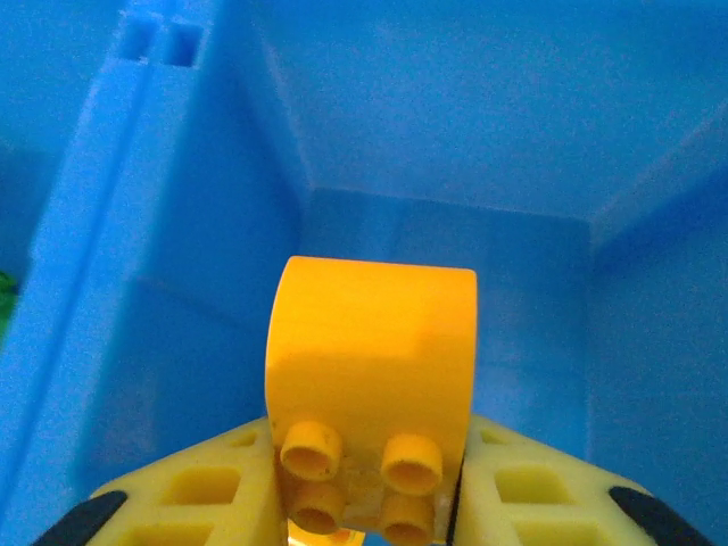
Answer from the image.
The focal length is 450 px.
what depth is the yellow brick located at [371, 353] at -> about 68 mm
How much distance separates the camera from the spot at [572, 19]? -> about 103 mm
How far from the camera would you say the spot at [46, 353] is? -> about 79 mm
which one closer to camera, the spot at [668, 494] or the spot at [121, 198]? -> the spot at [121, 198]
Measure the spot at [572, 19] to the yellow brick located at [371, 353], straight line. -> about 92 mm
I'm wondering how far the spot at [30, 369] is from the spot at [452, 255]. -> about 152 mm
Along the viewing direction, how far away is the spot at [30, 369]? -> about 79 mm
